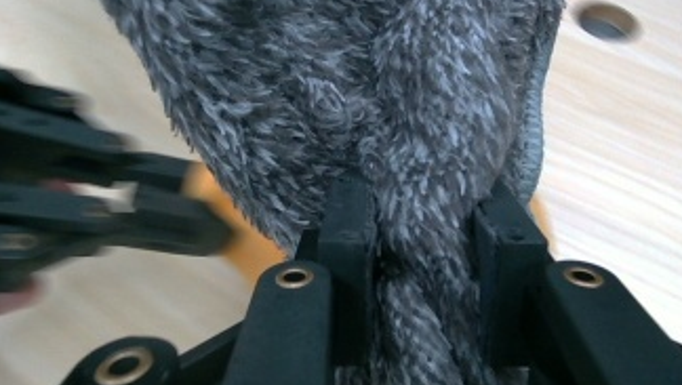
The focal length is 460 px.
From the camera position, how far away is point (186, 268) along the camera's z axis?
250 millimetres

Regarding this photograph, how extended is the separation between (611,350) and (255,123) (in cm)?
7.3

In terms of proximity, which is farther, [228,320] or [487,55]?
[228,320]

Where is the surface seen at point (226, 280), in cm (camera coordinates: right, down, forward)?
(-5.9, 4.6, 24.4)

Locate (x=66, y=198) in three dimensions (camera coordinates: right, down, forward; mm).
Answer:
(-83, 2, 144)

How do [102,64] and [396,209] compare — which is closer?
[396,209]

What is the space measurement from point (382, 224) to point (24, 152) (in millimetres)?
137

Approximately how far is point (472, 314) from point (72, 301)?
0.753 ft

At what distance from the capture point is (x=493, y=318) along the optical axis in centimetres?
7.6

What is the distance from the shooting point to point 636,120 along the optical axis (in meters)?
0.288

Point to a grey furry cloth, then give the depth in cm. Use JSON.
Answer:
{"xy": [350, 57], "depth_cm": 10.1}

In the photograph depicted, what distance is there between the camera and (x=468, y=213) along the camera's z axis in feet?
0.274

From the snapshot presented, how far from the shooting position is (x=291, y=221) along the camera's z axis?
9.6cm

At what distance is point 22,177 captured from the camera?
6.61 inches

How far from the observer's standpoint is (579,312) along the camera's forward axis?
60mm

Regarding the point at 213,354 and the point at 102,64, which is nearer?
the point at 213,354

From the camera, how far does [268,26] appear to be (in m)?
0.097

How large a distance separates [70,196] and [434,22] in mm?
121
